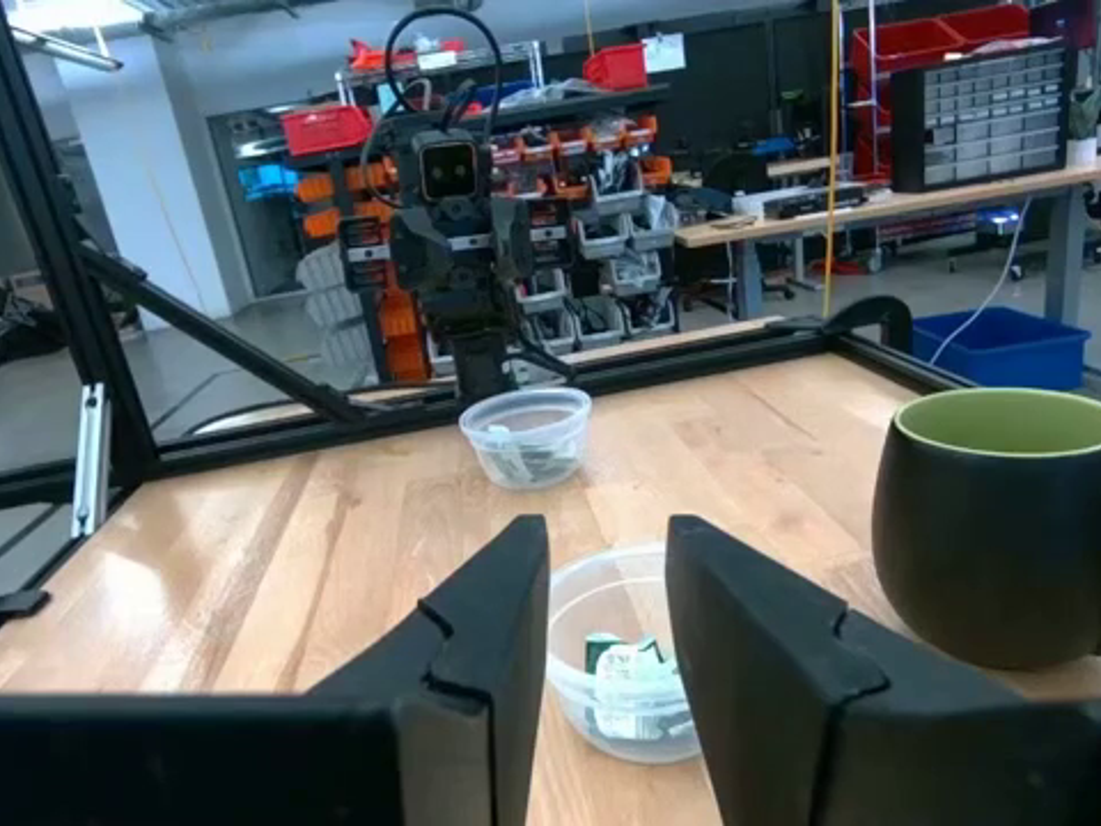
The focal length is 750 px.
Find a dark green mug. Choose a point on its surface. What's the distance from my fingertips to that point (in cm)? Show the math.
Where the fingertips would meet: at (606, 544), depth ~ 10.9 cm
Dark green mug: at (1014, 492), depth ~ 28.1 cm
Ahead = object depth - fingertip depth = 28.1 - 10.9 = 17.2 cm
Right of the fingertips ~ 17.2 cm
Down from the fingertips ~ 1.0 cm
Total distance = sqrt(ahead**2 + right**2 + down**2) = sqrt(17.2**2 + 17.2**2 + 1.0**2) = 24.3 cm
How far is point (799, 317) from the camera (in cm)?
83.7
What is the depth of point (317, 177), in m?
2.576
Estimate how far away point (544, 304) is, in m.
2.369
